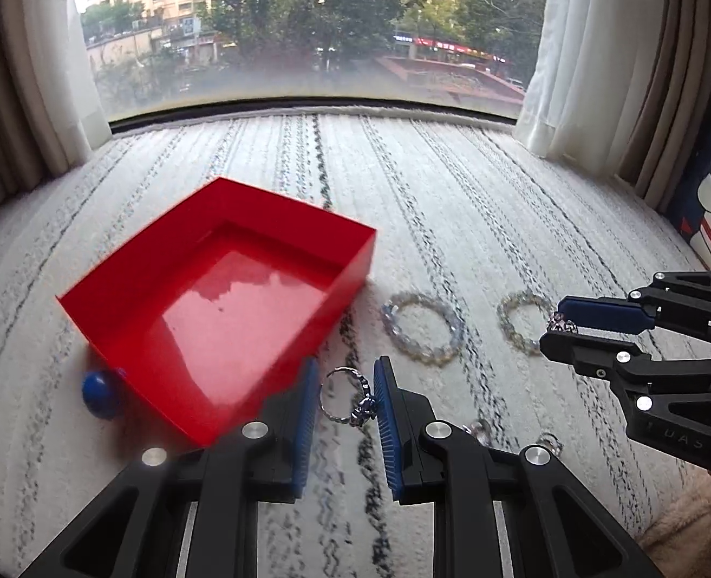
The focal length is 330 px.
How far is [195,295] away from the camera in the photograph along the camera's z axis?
26.3 centimetres

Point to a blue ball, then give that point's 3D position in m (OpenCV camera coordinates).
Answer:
(100, 393), at (-0.153, 0.064, 0.150)

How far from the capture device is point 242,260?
29.7 centimetres

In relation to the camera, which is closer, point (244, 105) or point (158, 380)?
point (158, 380)

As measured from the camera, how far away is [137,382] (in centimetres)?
20.2

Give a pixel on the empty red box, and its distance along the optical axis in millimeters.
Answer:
(233,324), 249 millimeters

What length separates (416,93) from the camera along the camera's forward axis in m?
0.620

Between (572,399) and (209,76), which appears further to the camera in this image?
(209,76)

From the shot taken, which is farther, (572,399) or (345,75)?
(345,75)

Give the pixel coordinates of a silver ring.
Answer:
(346, 400)

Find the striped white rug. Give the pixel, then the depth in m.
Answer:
[450, 193], 0.421 m

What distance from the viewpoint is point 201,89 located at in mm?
539

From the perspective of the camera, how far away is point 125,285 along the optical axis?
23.7 cm

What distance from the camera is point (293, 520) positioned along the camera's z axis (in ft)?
0.522

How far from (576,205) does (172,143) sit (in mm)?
706

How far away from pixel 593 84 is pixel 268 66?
0.664 metres

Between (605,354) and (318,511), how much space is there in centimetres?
17.6

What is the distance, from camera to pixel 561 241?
37.8cm

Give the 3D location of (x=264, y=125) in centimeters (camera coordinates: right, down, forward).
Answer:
(-16.4, -30.0, 54.2)

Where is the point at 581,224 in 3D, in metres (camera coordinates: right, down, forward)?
(0.351, -0.097, 0.422)

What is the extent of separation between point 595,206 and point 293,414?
62.6cm
